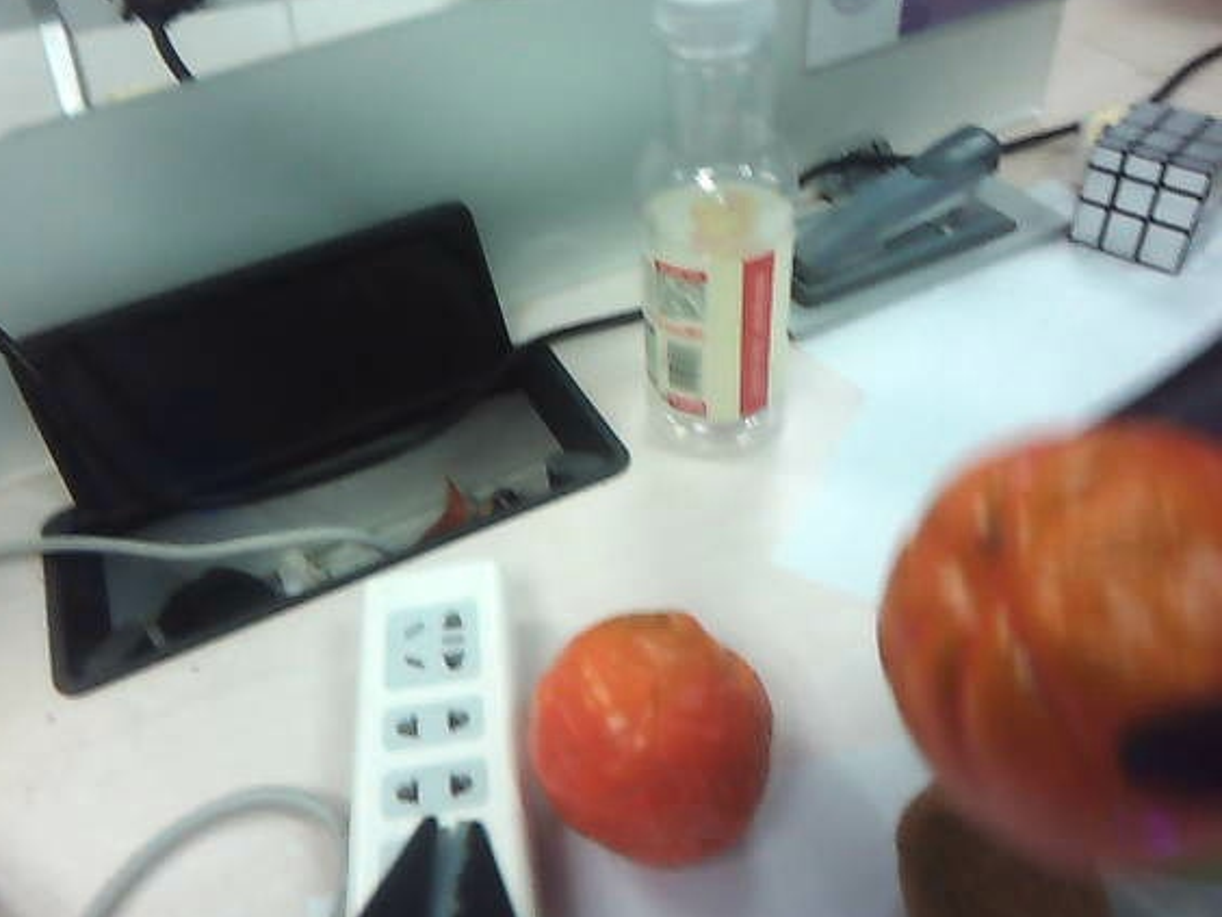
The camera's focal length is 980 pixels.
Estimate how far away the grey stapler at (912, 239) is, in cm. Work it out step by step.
True size ≈ 6.4 cm
Edges: (884, 173), (931, 283)
Apparent size = √((931 - 884)² + (283 - 173)²) = 120 px
Distance = focal length · true size / apparent size = 980 · 6.4 / 120 = 52.3 cm
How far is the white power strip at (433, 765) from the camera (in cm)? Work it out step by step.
True size ≈ 5.4 cm
Edges: (353, 773), (517, 757)
Apparent size = √((517 - 353)² + (773 - 757)²) = 165 px
Distance = focal length · true size / apparent size = 980 · 5.4 / 165 = 32.1 cm
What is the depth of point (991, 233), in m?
0.539
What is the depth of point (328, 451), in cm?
49.1
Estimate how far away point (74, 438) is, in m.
0.460
